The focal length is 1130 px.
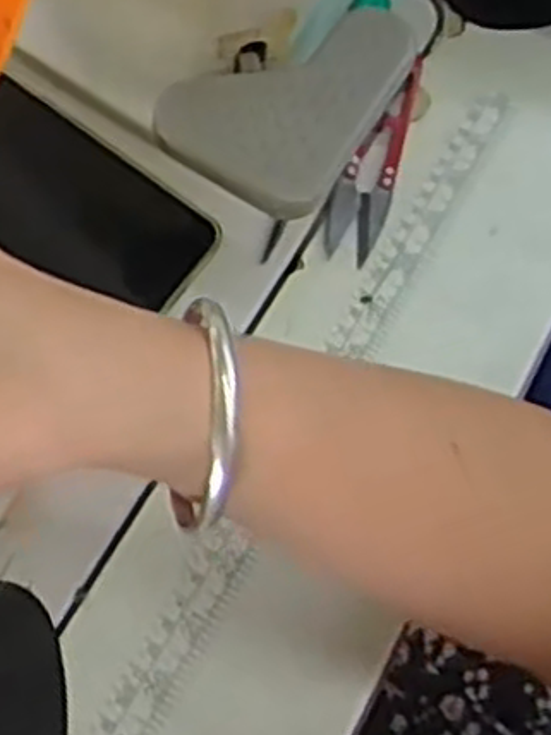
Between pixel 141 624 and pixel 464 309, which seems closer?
pixel 141 624

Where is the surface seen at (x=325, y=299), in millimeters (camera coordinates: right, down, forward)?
(22, -30, 492)

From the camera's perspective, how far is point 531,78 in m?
0.544

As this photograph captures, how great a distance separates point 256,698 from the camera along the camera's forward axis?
42.7 cm

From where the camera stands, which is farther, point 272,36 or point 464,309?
point 464,309

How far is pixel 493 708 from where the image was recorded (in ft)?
1.899

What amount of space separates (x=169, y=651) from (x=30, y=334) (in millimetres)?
201

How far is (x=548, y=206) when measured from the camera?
50.9 cm

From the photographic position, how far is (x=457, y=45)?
0.550 meters

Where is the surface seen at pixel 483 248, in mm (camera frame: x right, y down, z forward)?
(93, -54, 508)

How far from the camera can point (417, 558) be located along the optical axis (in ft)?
1.150

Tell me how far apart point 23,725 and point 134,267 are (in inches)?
9.65

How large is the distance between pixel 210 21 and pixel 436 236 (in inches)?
6.26

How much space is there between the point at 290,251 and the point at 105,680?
0.191m

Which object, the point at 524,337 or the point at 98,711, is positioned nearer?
the point at 98,711

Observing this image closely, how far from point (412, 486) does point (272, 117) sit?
15.7cm

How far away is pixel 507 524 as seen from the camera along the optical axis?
1.190 feet

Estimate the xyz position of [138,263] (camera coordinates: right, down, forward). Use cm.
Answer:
(-6.6, -5.0, 54.0)

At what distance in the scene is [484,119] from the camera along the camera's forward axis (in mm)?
535

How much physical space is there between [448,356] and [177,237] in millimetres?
136

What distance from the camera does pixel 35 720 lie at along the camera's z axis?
35.5 cm
